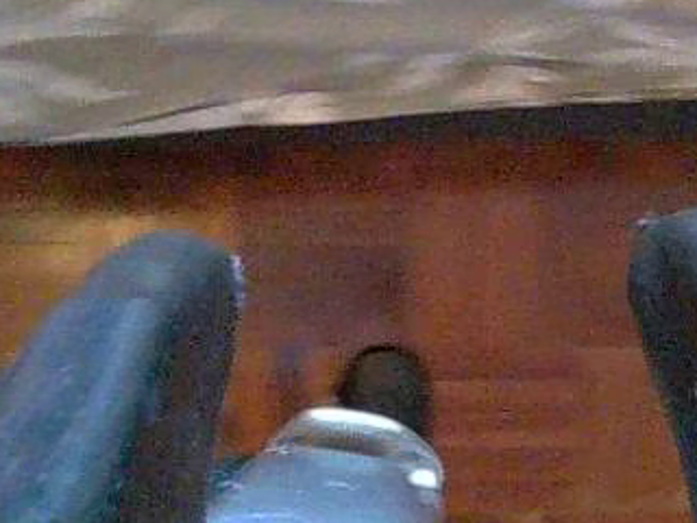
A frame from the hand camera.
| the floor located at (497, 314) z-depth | 64.9 cm |
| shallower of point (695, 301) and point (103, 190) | point (695, 301) |
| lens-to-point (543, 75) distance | 36.5 cm |
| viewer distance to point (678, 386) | 8.7 cm |
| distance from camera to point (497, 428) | 65.4 cm |
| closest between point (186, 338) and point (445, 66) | point (186, 338) |
